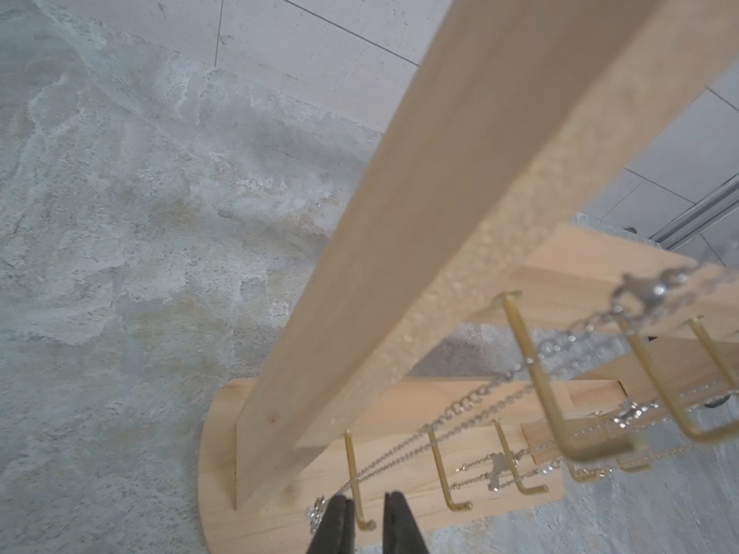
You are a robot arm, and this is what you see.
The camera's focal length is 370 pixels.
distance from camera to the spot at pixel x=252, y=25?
0.380 metres

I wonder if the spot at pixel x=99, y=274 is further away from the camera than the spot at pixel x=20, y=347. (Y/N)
Y

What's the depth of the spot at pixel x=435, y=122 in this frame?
0.056 metres

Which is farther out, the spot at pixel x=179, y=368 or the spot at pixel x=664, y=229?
The spot at pixel x=664, y=229

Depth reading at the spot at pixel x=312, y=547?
0.072 metres

